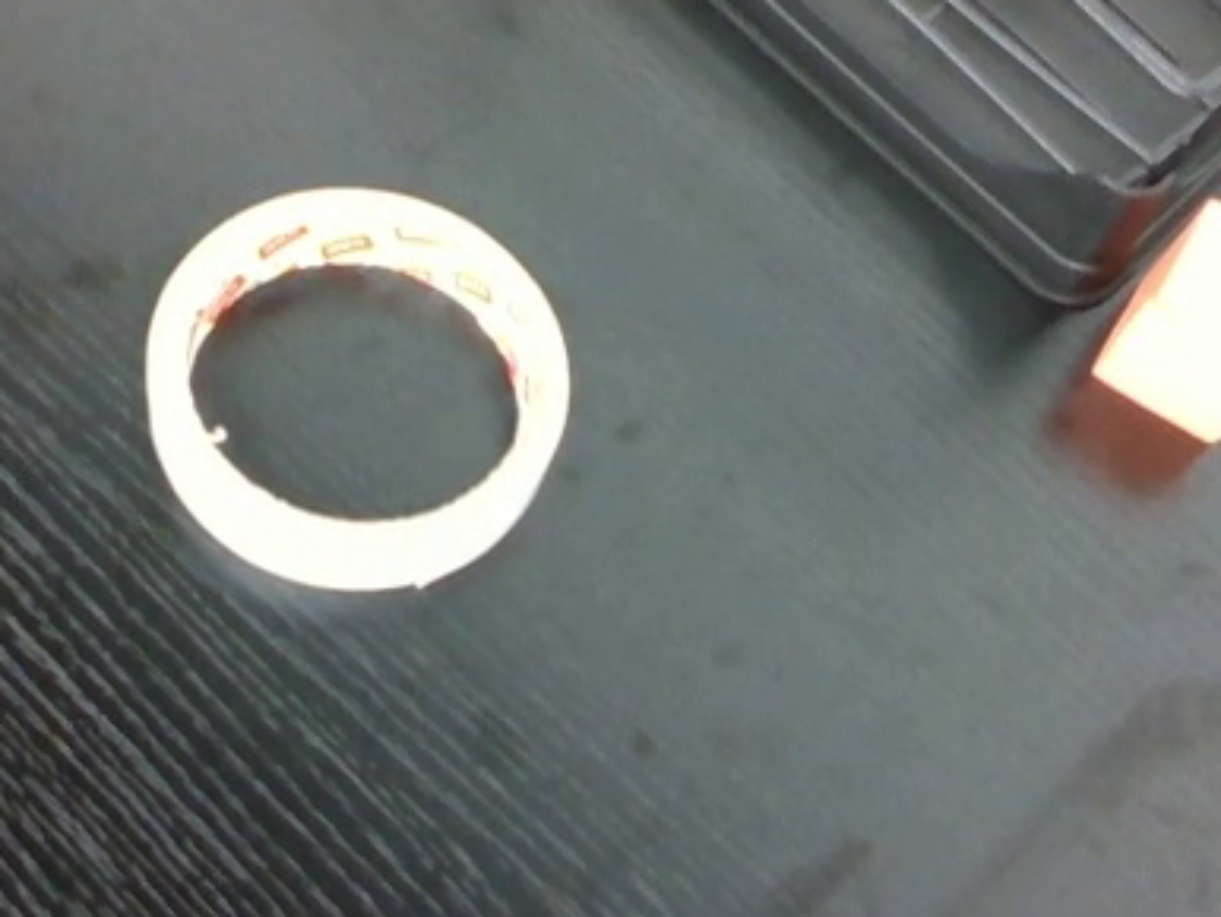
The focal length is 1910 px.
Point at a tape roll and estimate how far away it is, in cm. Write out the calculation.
Location: (359, 387)
Endpoints: (150, 390), (567, 390)
Size in pixels = 567 - 150 = 417 px
True size: about 9.4 cm
Depth = focal length * true size / size in pixels = 1910 * 9.4 / 417 = 43.1 cm
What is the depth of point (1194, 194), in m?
0.50
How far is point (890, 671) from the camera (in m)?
0.44
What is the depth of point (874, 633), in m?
0.45
